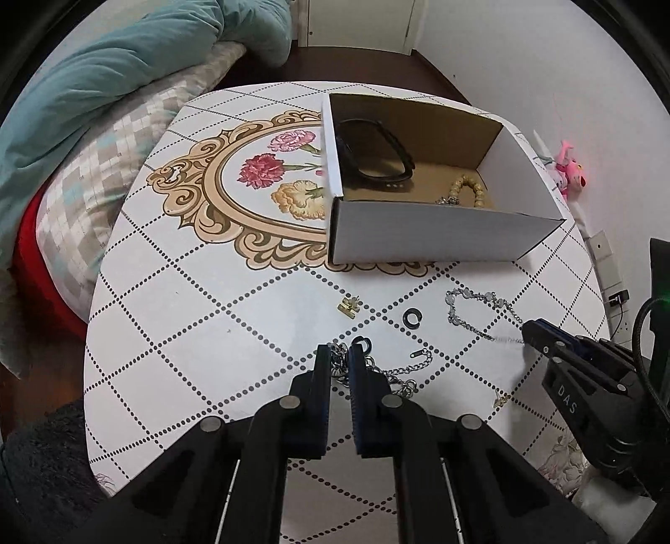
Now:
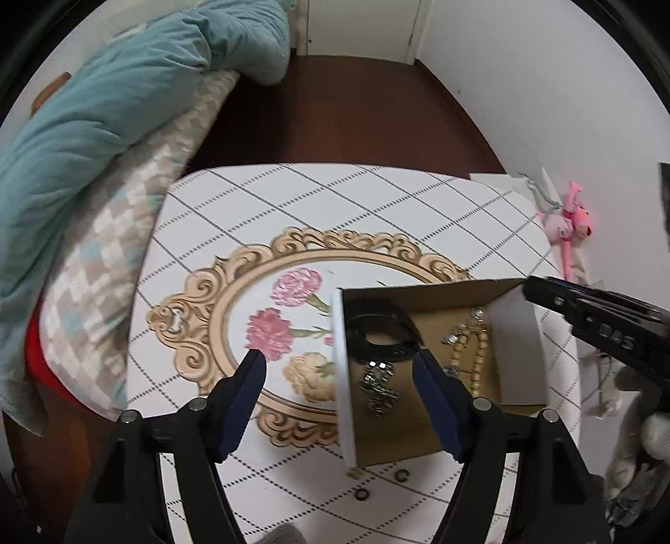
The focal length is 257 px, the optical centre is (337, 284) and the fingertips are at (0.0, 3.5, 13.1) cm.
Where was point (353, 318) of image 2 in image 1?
[342, 123]
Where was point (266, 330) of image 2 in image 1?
[259, 167]
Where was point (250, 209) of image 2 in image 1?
[255, 103]
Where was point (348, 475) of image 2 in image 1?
[340, 310]
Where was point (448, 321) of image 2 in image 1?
[441, 170]
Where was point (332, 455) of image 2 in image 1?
[319, 280]
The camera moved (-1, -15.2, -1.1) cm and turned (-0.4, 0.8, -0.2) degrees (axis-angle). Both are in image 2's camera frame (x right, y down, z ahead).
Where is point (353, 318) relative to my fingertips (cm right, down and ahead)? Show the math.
Same point in image 1: (342, 123)
Lens distortion: too large to triangulate
Depth ≈ 18.5 cm
Right of the camera = (x − centre x) × depth / focal length = (353 − 337) × 18.5 / 257 = 1.2 cm
Down from the camera = (y − centre y) × depth / focal length = (318 − 284) × 18.5 / 257 = 2.4 cm
From the fingertips = (right, down, depth) − fingertips = (1.2, 2.4, 18.5) − (0.0, 3.5, 13.1) = (1.2, -1.1, 5.4) cm
Would the fingertips close on that exact spot? no
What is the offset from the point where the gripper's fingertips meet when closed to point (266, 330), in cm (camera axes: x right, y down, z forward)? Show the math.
Same point in image 1: (259, 167)
Lens distortion: too large to triangulate
Depth ≈ 22.4 cm
Right of the camera ≈ -6.5 cm
Down from the camera ≈ 4.2 cm
From the fingertips = (right, down, depth) − fingertips = (-6.5, 4.2, 22.4) − (0.0, 3.5, 13.1) = (-6.5, 0.7, 9.3) cm
Would the fingertips close on that exact spot? no
